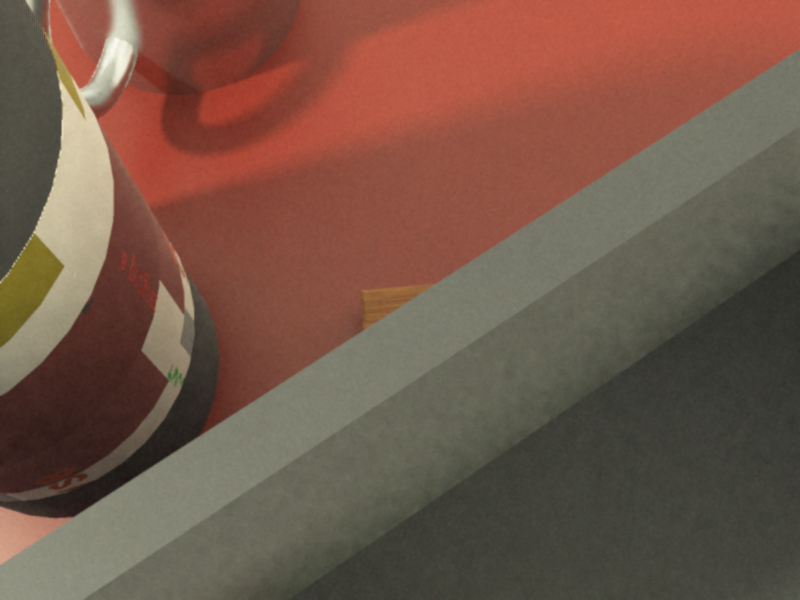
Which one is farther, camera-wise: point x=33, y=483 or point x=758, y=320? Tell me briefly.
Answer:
Point x=758, y=320.
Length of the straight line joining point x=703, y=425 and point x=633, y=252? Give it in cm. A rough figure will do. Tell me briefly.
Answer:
Straight line: 16 cm.
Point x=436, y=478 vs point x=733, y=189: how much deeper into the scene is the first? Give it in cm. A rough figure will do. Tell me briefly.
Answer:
9 cm.
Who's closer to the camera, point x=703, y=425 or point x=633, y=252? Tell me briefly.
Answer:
point x=633, y=252
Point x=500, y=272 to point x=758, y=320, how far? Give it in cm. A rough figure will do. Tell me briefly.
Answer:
Approximately 20 cm.
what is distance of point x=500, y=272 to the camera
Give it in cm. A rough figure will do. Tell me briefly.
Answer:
Somewhere near 15 cm.
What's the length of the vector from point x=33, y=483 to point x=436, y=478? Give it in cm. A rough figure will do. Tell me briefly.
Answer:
About 10 cm apart.
